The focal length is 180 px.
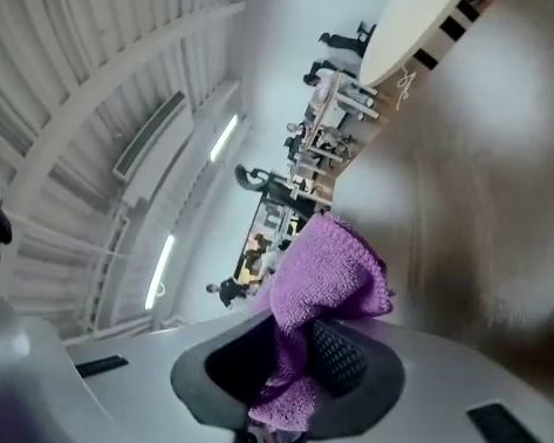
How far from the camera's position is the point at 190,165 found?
3.444m

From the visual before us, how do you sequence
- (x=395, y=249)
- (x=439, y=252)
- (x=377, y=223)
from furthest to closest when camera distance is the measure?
(x=377, y=223), (x=395, y=249), (x=439, y=252)

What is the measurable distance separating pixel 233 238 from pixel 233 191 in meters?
1.113

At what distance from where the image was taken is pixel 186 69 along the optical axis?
6.728 ft

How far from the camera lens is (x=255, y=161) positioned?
4357 millimetres

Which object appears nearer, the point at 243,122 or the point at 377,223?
the point at 377,223

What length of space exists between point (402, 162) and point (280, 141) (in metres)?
4.690

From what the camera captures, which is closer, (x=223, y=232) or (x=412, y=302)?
(x=412, y=302)

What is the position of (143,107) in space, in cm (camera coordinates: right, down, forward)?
(-166.5, -139.3, 169.6)

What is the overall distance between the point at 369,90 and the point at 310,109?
98.5cm

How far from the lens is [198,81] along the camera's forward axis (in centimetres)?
245.6

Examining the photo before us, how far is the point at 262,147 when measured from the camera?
443.5cm

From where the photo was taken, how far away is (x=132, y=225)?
2.083 metres

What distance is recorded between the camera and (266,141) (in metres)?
4.468

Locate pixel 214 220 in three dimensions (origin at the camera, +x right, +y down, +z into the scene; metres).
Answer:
(-1.416, -0.012, 3.952)

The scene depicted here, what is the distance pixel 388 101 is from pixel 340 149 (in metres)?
1.370

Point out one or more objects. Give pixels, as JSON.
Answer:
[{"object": "bunched cloth", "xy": [327, 275]}]

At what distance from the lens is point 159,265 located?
2.491 metres
